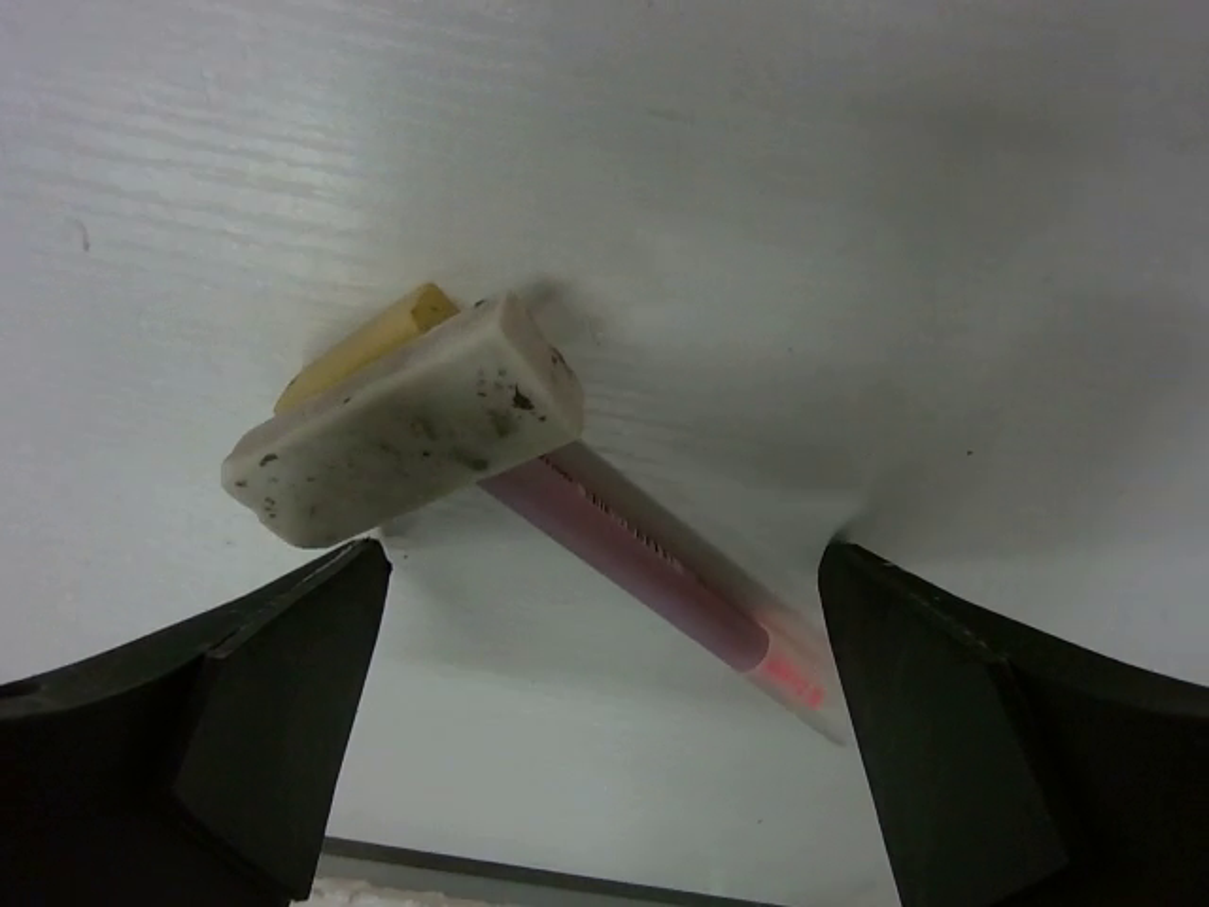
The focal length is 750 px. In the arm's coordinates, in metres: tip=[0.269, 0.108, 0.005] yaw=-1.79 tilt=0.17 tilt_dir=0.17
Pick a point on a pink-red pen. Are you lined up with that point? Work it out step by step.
Pink-red pen: pixel (662, 569)
Where the gripper would land: (598, 554)
Gap right in the image ≈ 0.013 m
Gap up in the image ≈ 0.001 m
Image right, in the arm's axes = (cos(yaw), sin(yaw)) = (cos(-1.79), sin(-1.79)) = (-0.217, -0.976)
Image up, in the arm's axes = (-sin(yaw), cos(yaw)) = (0.976, -0.217)
Move = gap right * image right + gap up * image up = 0.013 * (-0.217, -0.976) + 0.001 * (0.976, -0.217) = (-0.002, -0.013) m
Goal = tip + move = (0.269, 0.108) + (-0.002, -0.013) = (0.267, 0.095) m
Length of the move = sqrt((-0.002)^2 + (-0.013)^2) = 0.013 m
Lined up (within 0.02 m)? 0.013 < 0.02, so yes
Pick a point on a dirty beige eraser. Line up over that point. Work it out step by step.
Dirty beige eraser: pixel (407, 422)
Where the gripper would land: (598, 554)
Gap right in the image ≈ -0.023 m
Gap up in the image ≈ 0.049 m
Image right, in the arm's axes = (cos(yaw), sin(yaw)) = (cos(-1.79), sin(-1.79)) = (-0.217, -0.976)
Image up, in the arm's axes = (-sin(yaw), cos(yaw)) = (0.976, -0.217)
Move = gap right * image right + gap up * image up = -0.023 * (-0.217, -0.976) + 0.049 * (0.976, -0.217) = (0.053, 0.012) m
Goal = tip + move = (0.269, 0.108) + (0.053, 0.012) = (0.322, 0.120) m
Length of the move = sqrt(0.053^2 + 0.012^2) = 0.054 m
Lined up to begin with (within 0.02 m)? 0.054 >= 0.02, so no
